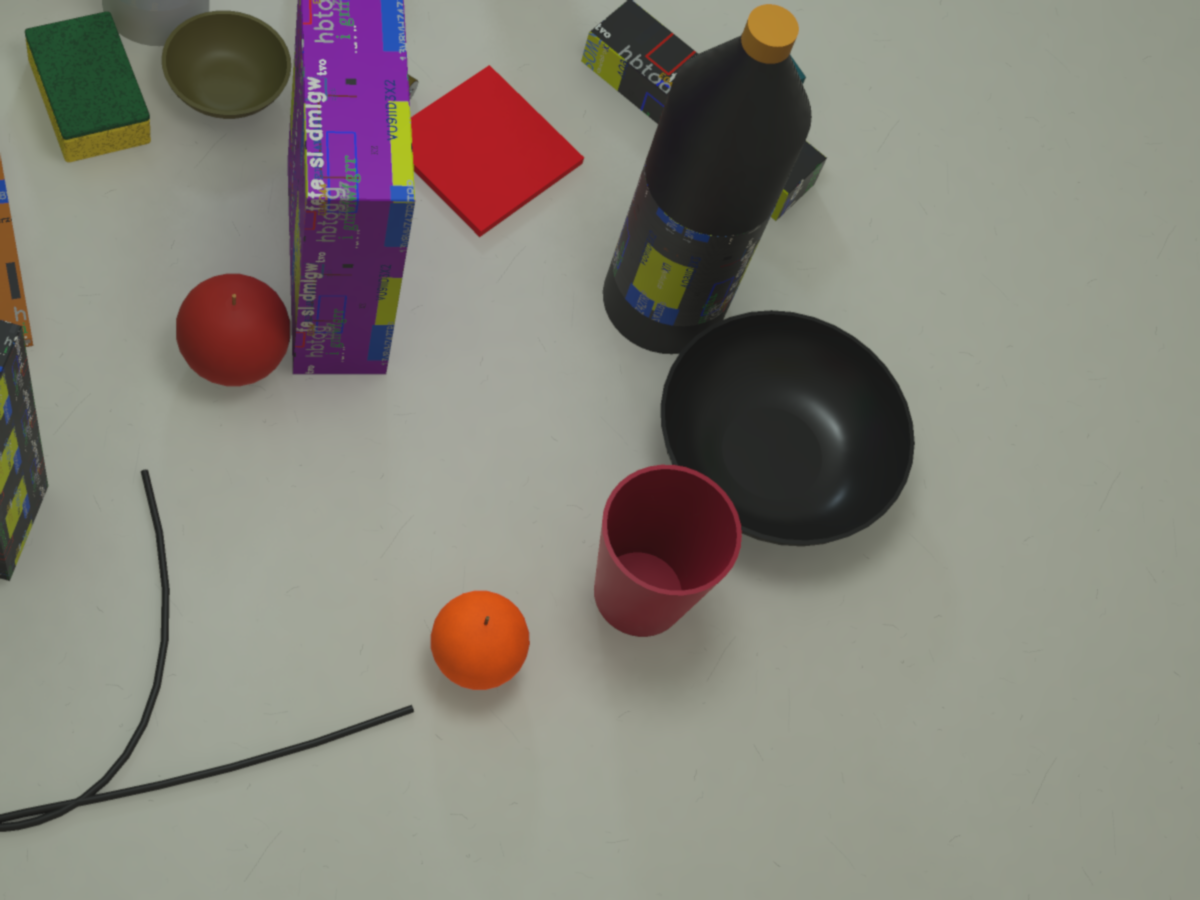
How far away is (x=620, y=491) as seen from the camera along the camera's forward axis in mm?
1239

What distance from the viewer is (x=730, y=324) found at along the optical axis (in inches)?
53.99

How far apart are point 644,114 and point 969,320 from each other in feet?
0.93

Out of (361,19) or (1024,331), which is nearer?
(361,19)

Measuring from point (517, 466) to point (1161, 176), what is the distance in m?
0.57

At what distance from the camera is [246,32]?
144.0 cm

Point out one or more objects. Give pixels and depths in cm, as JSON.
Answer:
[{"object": "bowl", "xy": [226, 64], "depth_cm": 144.2}, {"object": "tile", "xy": [488, 150], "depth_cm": 144.3}]

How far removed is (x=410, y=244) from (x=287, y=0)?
0.22 meters

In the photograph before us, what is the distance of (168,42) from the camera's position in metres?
1.41

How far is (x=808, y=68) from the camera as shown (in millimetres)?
1537

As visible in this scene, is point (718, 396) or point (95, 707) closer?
point (95, 707)

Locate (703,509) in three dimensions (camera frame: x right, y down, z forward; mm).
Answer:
(65, 37, 1267)

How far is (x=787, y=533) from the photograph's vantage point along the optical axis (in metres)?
1.34

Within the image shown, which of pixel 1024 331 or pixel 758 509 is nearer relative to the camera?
pixel 758 509

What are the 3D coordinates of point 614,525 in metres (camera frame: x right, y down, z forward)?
(0.009, 0.048, 1.275)

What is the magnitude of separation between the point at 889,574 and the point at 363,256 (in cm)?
41.7

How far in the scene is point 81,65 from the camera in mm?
1385

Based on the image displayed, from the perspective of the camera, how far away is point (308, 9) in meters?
1.22
